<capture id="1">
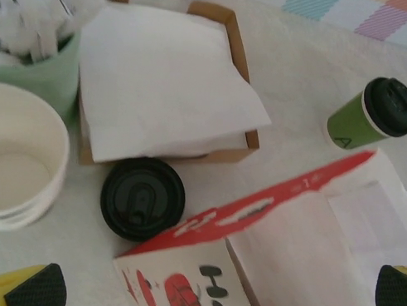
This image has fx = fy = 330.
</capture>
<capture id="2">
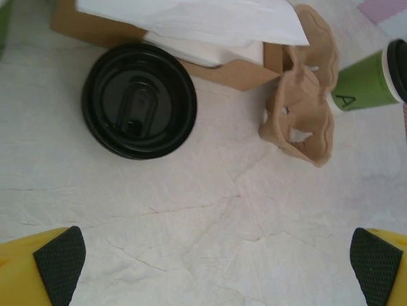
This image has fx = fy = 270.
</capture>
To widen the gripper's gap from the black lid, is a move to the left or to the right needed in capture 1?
right
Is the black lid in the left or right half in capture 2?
left
